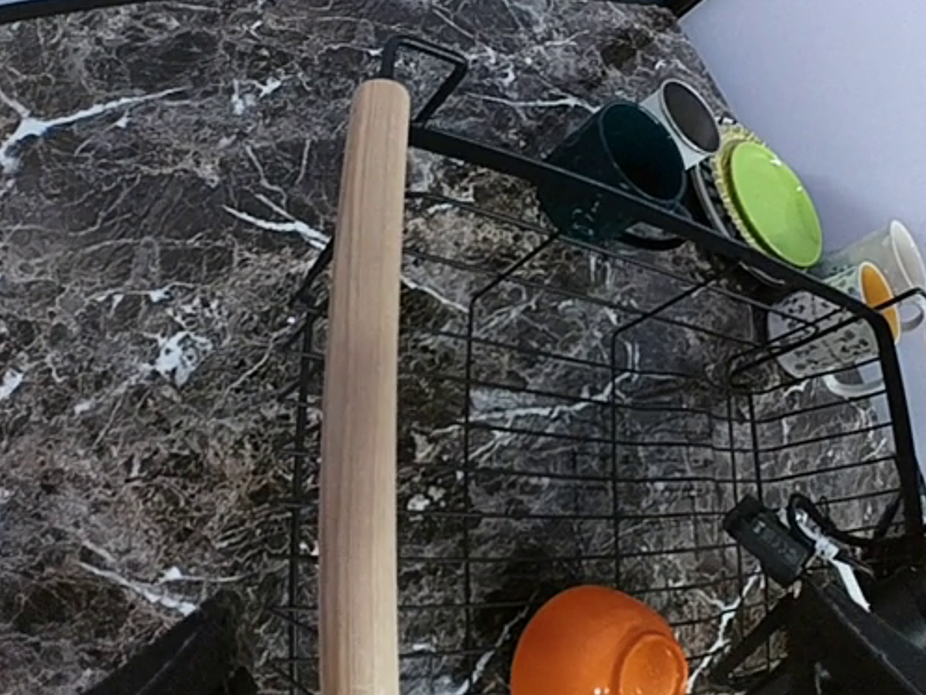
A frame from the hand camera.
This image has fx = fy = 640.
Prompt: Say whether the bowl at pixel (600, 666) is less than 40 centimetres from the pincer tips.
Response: yes

